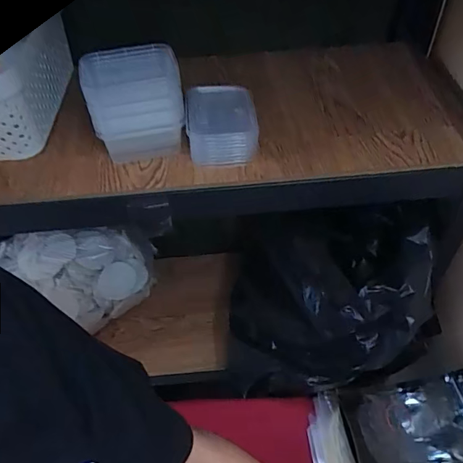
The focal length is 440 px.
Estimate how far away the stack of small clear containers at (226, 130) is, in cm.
56.4
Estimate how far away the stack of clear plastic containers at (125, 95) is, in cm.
53.8
